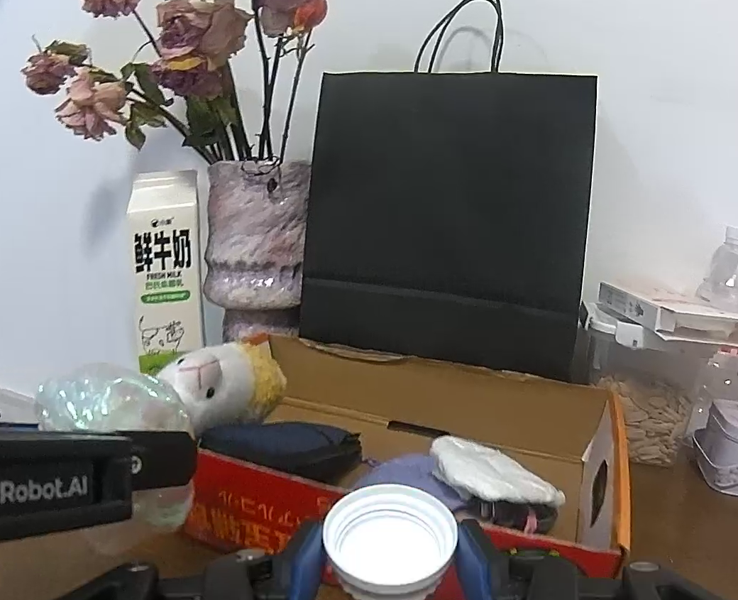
How far into the scene is the point at (539, 351), counting from the camera? Answer: Looking through the camera, the point at (539, 351) is about 41.8 cm away.
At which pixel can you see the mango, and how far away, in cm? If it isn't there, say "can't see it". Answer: can't see it
The point at (138, 33) — depth? Answer: Measured from the camera, the point at (138, 33) is 66.0 cm away.
